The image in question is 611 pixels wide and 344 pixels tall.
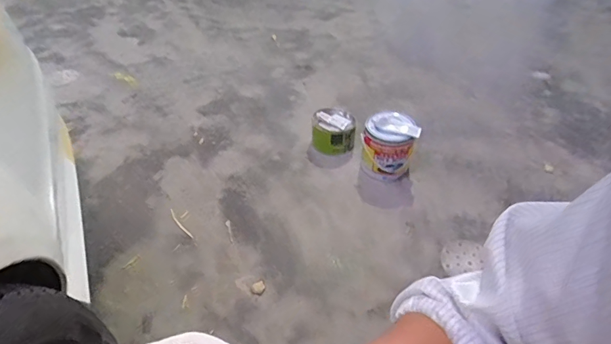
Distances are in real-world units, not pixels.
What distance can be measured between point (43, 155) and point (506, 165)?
1322 millimetres

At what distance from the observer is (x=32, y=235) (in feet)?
1.490

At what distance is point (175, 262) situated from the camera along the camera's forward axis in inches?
41.31

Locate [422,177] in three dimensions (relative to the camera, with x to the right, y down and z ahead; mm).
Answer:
(379, 18, 1293)

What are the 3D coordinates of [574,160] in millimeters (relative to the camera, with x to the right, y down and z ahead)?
(949, -41, 1402)

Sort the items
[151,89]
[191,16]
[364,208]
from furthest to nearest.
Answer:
[191,16], [151,89], [364,208]

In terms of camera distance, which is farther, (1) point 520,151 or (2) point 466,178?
(1) point 520,151

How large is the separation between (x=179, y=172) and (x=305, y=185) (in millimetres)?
417

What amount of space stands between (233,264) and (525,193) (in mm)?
931

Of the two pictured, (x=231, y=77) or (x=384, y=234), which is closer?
(x=384, y=234)

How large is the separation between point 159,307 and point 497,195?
3.343 feet

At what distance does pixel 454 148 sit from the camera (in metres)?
1.411

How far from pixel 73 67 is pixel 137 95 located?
440mm

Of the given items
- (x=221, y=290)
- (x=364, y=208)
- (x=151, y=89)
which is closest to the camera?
(x=221, y=290)

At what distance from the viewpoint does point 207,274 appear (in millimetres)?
1024

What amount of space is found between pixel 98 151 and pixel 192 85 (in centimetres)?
53.9

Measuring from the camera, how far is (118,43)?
1.962 metres

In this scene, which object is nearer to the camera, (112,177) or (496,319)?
(496,319)

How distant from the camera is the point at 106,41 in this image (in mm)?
1979

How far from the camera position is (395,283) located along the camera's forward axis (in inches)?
38.35

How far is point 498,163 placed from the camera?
1367 mm

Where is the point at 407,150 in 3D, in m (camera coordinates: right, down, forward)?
(0.312, -0.067, 1.215)

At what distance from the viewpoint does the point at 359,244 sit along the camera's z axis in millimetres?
1117
